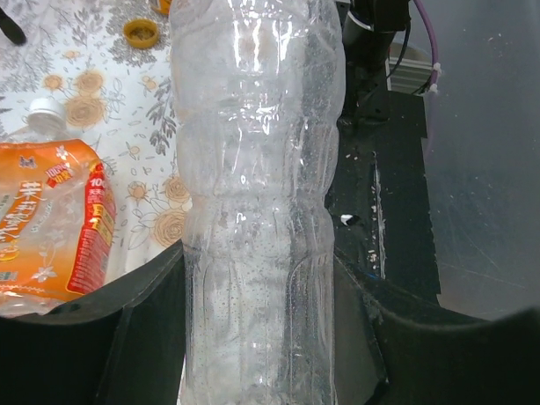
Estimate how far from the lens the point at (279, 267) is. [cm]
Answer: About 10.2 centimeters
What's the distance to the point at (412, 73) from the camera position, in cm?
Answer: About 44.8 centimeters
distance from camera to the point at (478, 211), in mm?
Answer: About 366 millimeters
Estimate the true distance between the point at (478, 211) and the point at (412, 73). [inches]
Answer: About 7.8 inches
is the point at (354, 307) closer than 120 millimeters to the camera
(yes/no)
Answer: Yes
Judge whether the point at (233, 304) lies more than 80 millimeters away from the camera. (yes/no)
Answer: Yes
